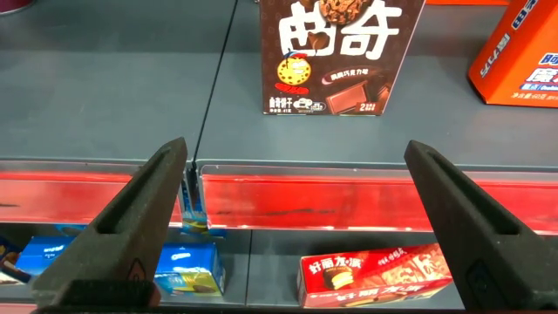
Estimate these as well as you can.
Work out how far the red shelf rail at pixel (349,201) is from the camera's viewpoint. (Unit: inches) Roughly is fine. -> Its depth is about 7 in.
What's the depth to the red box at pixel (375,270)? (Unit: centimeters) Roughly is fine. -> Approximately 42 cm.
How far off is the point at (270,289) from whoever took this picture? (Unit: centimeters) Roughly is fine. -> I'd estimate 49 cm.
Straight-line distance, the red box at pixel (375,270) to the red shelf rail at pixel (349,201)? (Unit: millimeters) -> About 287 mm apart.
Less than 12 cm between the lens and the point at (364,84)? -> No
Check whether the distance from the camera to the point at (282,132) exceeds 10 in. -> No
